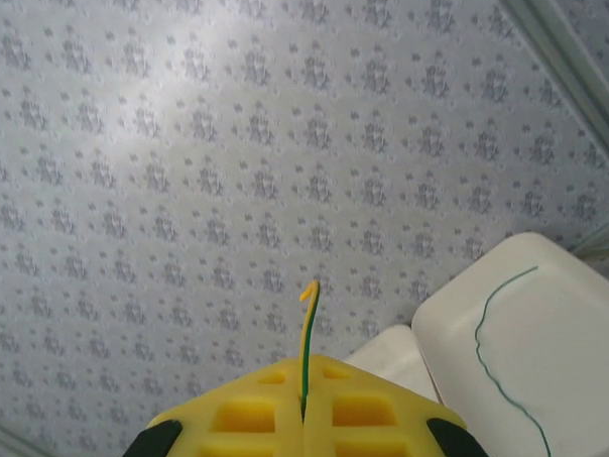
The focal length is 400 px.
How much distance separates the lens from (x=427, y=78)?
0.57 metres

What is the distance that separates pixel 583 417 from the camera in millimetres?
463

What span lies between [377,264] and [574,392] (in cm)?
31.7

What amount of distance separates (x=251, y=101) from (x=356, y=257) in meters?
0.31

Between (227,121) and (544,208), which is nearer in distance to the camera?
(227,121)

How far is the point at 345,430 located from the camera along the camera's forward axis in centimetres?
6.3

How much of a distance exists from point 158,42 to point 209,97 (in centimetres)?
9.9

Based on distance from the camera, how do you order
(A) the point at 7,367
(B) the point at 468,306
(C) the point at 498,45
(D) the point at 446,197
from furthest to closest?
1. (A) the point at 7,367
2. (B) the point at 468,306
3. (D) the point at 446,197
4. (C) the point at 498,45

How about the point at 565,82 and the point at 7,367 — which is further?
the point at 7,367

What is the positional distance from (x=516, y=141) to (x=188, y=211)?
528 mm

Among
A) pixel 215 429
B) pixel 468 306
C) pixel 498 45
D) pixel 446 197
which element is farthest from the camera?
pixel 468 306

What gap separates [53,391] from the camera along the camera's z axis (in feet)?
2.59

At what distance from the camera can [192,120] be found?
1.936ft

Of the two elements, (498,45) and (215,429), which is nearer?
(215,429)

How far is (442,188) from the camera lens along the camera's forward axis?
2.066 feet

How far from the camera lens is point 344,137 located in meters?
0.60

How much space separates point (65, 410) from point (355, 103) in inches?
32.91

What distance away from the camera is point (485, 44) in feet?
1.81

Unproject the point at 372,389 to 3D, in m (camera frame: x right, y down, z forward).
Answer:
(0.013, 0.030, 0.073)

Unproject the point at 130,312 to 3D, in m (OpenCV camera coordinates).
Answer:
(-0.320, 0.154, 0.716)

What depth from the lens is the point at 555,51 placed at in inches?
21.12

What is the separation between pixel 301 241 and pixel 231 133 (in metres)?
0.21

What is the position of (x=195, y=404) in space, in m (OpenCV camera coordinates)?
(-0.019, 0.031, 0.069)
